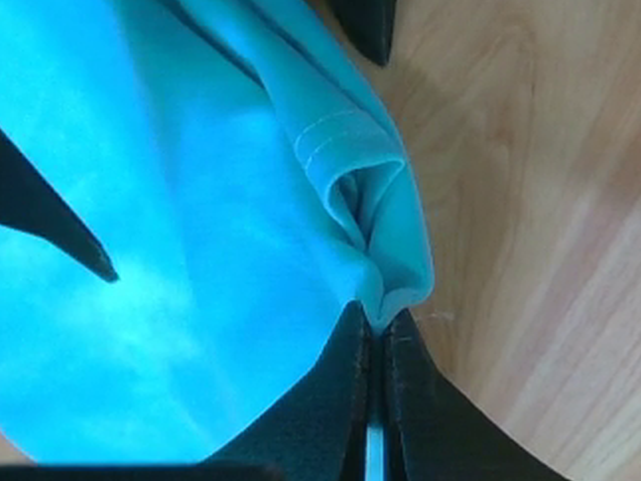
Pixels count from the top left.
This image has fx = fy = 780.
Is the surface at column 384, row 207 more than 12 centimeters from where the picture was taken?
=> Yes
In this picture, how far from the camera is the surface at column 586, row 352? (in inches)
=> 8.4 inches
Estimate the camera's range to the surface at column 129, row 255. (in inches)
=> 10.0 inches
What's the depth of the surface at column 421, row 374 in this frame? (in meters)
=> 0.109 meters
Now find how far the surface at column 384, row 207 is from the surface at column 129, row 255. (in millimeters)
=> 106 millimeters
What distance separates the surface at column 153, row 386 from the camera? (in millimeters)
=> 271 millimeters
